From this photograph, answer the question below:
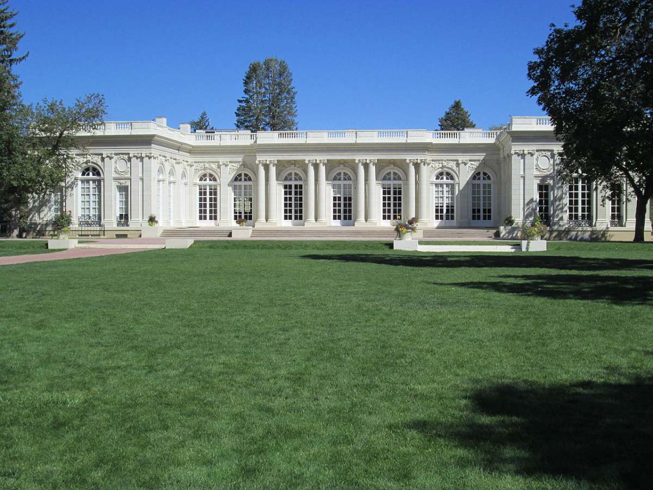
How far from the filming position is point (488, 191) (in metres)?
45.0

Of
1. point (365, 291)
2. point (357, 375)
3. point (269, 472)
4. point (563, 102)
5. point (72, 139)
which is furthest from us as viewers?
point (72, 139)

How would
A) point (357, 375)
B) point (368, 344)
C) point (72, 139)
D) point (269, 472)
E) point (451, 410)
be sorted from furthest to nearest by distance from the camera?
point (72, 139) > point (368, 344) > point (357, 375) > point (451, 410) > point (269, 472)

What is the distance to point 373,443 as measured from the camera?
14.7 ft

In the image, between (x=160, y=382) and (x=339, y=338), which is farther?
(x=339, y=338)

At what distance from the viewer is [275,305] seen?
1061 centimetres

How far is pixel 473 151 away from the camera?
4453 centimetres

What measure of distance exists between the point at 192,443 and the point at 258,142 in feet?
135

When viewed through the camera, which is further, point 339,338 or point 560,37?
point 560,37

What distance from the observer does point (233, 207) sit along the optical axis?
46969 millimetres

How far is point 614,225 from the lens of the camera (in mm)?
40375

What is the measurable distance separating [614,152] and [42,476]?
16930 millimetres

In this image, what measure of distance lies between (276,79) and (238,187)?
81.4ft

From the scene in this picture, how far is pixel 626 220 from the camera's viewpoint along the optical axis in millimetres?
40125

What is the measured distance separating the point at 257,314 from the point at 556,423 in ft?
18.3

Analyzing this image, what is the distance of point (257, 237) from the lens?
131 ft

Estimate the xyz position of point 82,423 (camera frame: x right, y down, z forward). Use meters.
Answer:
(-1.91, 1.40, 4.93)

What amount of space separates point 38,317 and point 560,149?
3684cm

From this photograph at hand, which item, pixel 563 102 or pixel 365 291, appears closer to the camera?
pixel 365 291

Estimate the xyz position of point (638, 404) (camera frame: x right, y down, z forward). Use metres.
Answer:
(2.60, 1.33, 5.25)

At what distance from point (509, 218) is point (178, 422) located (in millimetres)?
37308

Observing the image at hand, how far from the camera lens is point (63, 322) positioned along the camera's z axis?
29.6ft

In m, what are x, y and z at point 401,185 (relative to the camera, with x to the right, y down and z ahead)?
(5.35, -4.22, 44.97)
